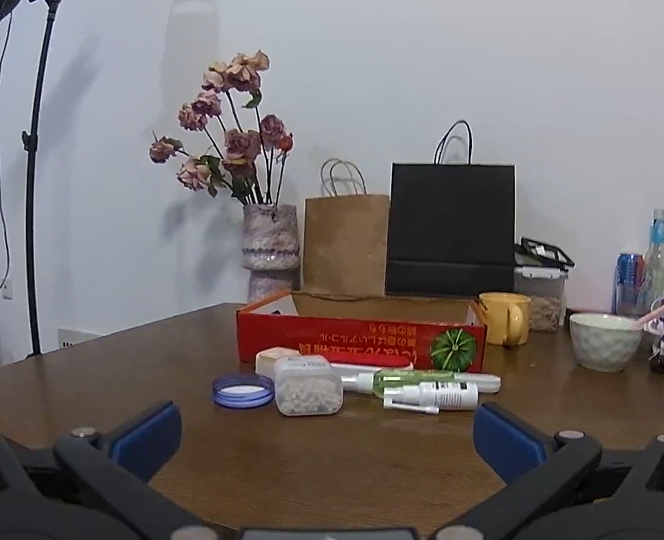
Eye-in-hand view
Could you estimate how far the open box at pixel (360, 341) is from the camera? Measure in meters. The depth is 0.56 meters.
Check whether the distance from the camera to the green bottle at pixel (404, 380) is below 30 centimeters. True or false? false
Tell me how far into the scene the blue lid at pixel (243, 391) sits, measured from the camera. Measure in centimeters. Estimated at 46 centimeters.
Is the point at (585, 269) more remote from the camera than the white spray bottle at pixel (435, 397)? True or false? true
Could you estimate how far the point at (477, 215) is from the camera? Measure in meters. About 0.84 meters.
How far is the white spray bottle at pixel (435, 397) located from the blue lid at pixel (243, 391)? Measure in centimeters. It's about 20 centimeters.
